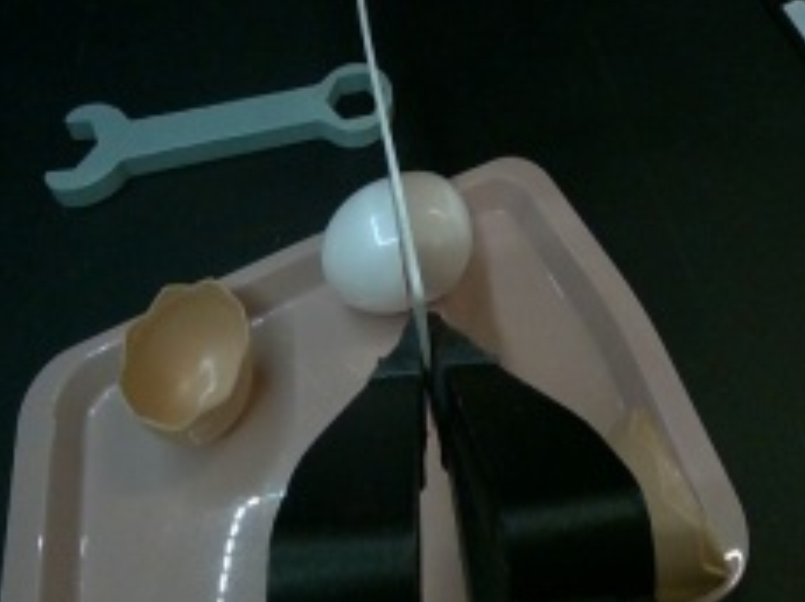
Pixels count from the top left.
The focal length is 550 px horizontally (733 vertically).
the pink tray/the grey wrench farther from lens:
the grey wrench
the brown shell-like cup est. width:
0.042 meters
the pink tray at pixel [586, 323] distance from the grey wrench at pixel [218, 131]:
0.167 meters
